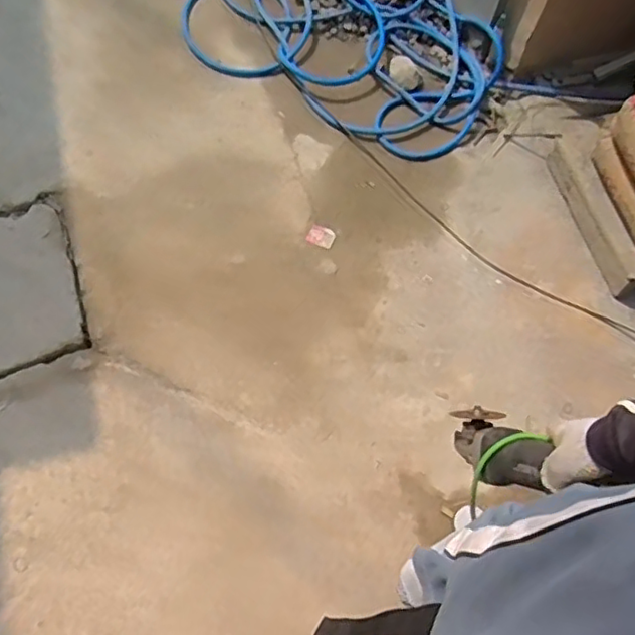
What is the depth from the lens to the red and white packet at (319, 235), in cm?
169.7
